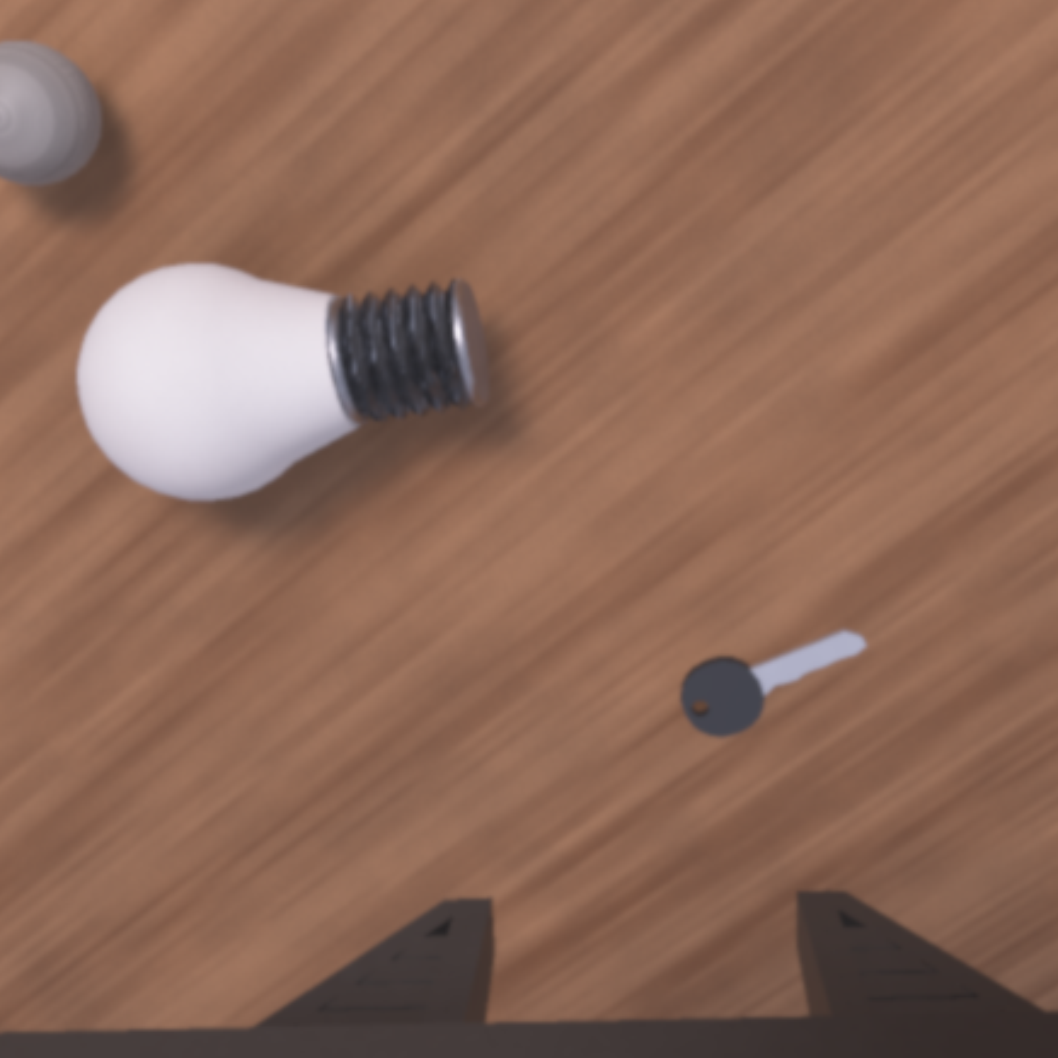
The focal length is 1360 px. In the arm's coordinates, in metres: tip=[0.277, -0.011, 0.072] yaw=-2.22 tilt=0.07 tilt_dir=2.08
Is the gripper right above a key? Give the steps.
Key: pixel (749, 686)
Where the gripper would land: (653, 466)
Offset right in the image ~ 0.020 m
Offset up in the image ~ -0.051 m
Image right, in the arm's axes = (cos(yaw), sin(yaw)) = (cos(-2.22), sin(-2.22)) = (-0.605, -0.797)
Image up, in the arm's axes = (-sin(yaw), cos(yaw)) = (0.797, -0.605)
Move = offset right * image right + offset up * image up = 0.020 * (-0.605, -0.797) + (-0.051) * (0.797, -0.605) = (-0.053, 0.015) m
Goal = tip + move = (0.277, -0.011) + (-0.053, 0.015) = (0.224, 0.004) m
Length of the move = sqrt((-0.053)**2 + 0.015**2) = 0.055 m
Lined up (within 0.02 m)? 0.055 >= 0.02, so no
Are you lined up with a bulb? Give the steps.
Bulb: pixel (265, 371)
Where the gripper would land: (653, 466)
Offset right in the image ~ -0.071 m
Offset up in the image ~ 0.031 m
Image right, in the arm's axes = (cos(yaw), sin(yaw)) = (cos(-2.22), sin(-2.22)) = (-0.605, -0.797)
Image up, in the arm's axes = (-sin(yaw), cos(yaw)) = (0.797, -0.605)
Move = offset right * image right + offset up * image up = -0.071 * (-0.605, -0.797) + 0.031 * (0.797, -0.605) = (0.068, 0.038) m
Goal = tip + move = (0.277, -0.011) + (0.068, 0.038) = (0.345, 0.027) m
Length of the move = sqrt(0.068**2 + 0.038**2) = 0.078 m
Lined up (within 0.02 m)? 0.078 >= 0.02, so no
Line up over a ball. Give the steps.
Ball: pixel (25, 112)
Where the gripper would land: (653, 466)
Offset right in the image ~ -0.114 m
Offset up in the image ~ 0.078 m
Image right, in the arm's axes = (cos(yaw), sin(yaw)) = (cos(-2.22), sin(-2.22)) = (-0.605, -0.797)
Image up, in the arm's axes = (-sin(yaw), cos(yaw)) = (0.797, -0.605)
Move = offset right * image right + offset up * image up = -0.114 * (-0.605, -0.797) + 0.078 * (0.797, -0.605) = (0.131, 0.044) m
Goal = tip + move = (0.277, -0.011) + (0.131, 0.044) = (0.408, 0.033) m
Length of the move = sqrt(0.131**2 + 0.044**2) = 0.138 m
Lined up before the move (within 0.02 m)? 0.138 >= 0.02, so no
